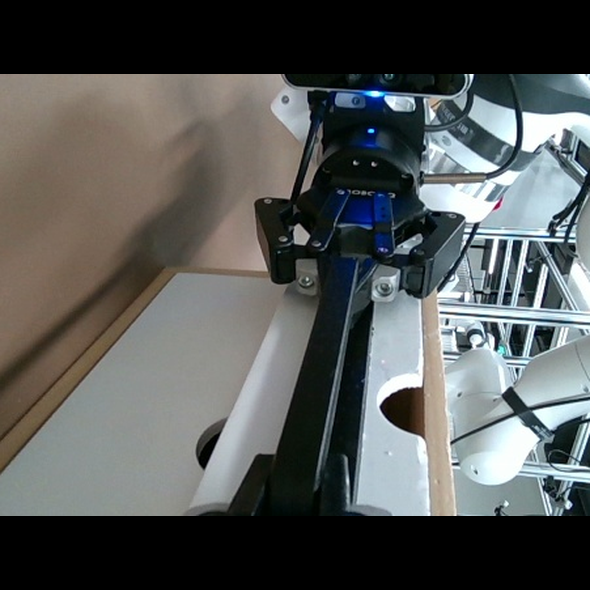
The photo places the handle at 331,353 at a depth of 0.179 meters.
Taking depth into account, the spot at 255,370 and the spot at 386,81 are 0.167 meters apart.
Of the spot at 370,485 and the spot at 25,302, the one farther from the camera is the spot at 25,302.
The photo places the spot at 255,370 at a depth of 0.223 meters.
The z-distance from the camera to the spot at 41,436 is 0.257 meters.
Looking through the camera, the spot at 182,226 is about 0.433 meters away.
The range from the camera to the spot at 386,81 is 0.267 meters.
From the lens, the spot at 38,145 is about 0.259 meters away.
